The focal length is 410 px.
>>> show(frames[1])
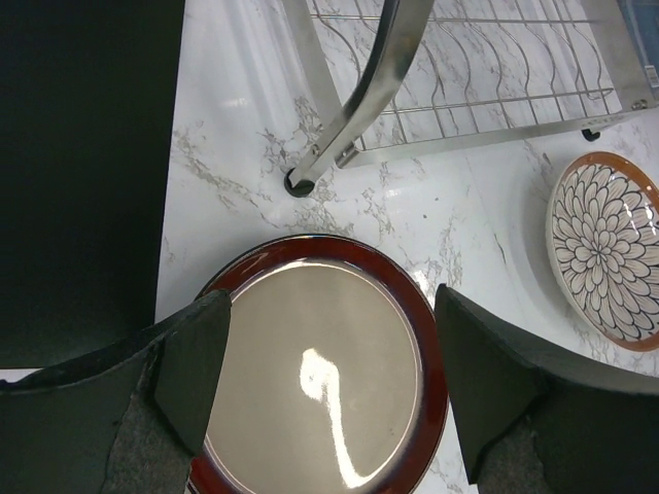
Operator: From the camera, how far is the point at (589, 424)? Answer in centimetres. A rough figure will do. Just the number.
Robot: 6
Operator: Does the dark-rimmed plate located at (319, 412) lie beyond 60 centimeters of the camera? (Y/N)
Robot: N
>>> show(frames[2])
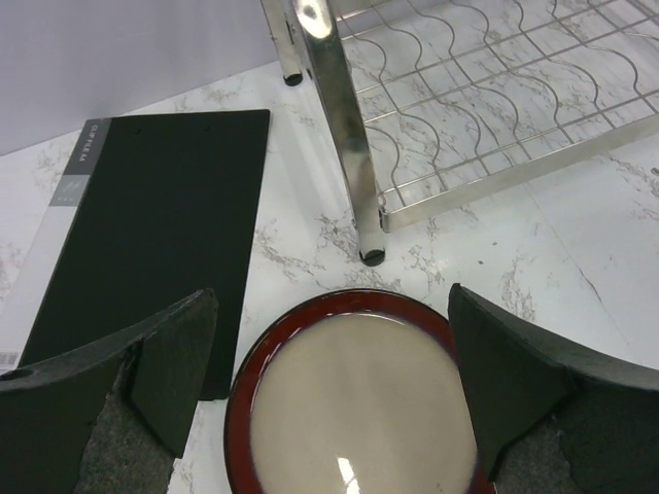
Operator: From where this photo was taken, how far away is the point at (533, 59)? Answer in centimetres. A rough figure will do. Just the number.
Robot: 45
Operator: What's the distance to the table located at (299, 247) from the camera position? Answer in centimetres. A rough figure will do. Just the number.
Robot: 39
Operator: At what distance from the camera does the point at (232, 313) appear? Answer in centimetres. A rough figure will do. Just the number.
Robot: 37
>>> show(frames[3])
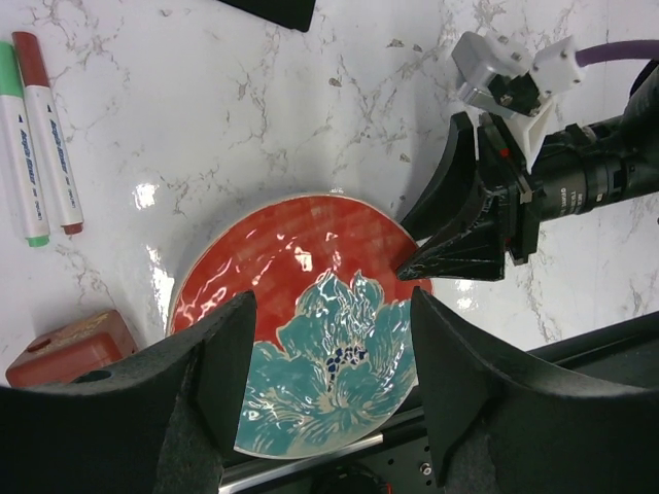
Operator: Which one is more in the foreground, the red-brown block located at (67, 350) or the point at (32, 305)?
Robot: red-brown block located at (67, 350)
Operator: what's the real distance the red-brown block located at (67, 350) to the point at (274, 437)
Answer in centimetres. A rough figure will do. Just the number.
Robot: 17
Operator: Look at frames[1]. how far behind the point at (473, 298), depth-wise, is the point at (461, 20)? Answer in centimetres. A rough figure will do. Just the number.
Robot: 7
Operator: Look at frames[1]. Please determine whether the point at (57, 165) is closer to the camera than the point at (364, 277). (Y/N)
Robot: Y
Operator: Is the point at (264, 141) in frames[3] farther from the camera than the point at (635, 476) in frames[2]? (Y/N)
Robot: Y
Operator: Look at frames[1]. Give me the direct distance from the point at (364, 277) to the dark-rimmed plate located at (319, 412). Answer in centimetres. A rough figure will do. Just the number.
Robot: 10
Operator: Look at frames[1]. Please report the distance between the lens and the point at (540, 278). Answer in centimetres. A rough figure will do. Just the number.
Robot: 40
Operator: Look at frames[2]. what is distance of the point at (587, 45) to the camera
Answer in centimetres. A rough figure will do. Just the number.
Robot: 44
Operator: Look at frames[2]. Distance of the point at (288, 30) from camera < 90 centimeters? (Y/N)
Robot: Y
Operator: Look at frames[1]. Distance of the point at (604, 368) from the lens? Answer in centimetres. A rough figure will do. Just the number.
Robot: 8
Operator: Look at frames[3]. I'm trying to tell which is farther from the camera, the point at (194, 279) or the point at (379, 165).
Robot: point at (379, 165)
